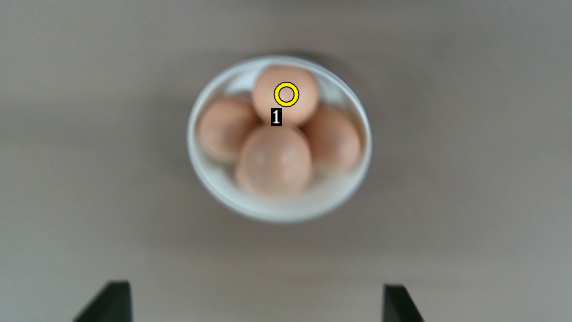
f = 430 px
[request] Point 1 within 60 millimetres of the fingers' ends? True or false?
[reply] False.
